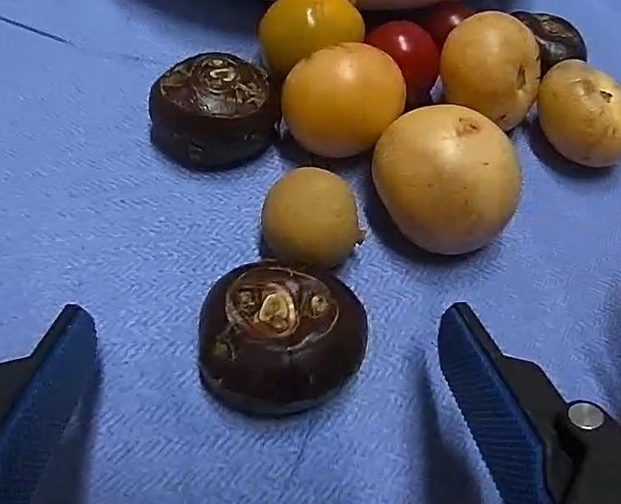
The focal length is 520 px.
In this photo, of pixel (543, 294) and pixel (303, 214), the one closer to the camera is pixel (303, 214).
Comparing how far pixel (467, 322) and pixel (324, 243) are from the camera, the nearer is pixel (467, 322).
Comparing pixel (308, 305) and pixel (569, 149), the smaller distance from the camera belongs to pixel (308, 305).
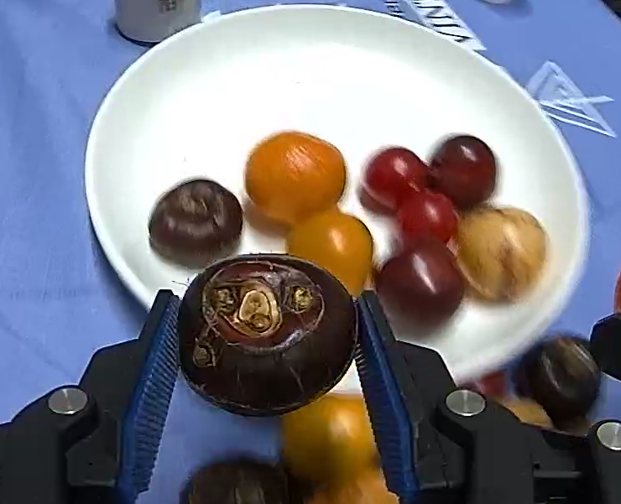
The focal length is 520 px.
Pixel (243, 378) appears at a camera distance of 4.2 inches.
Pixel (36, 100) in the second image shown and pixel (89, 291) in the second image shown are 6.0 inches apart.
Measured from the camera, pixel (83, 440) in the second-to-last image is 4.6 inches away.
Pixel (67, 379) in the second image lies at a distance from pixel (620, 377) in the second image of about 8.0 inches.
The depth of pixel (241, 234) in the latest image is 9.1 inches.
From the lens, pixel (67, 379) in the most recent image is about 7.9 inches away.
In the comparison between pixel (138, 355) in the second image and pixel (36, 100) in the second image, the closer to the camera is pixel (138, 355) in the second image.
